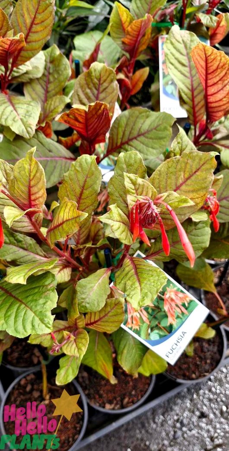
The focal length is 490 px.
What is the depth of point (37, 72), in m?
0.575
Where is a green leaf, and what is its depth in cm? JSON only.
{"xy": [185, 71], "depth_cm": 54.6}
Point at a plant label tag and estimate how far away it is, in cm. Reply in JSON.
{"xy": [166, 320], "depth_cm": 52.3}
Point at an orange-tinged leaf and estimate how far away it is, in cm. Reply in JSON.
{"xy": [89, 123], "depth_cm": 49.1}
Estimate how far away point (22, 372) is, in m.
0.638
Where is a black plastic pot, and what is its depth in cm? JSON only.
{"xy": [125, 409], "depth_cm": 59.5}
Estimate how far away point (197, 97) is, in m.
0.548
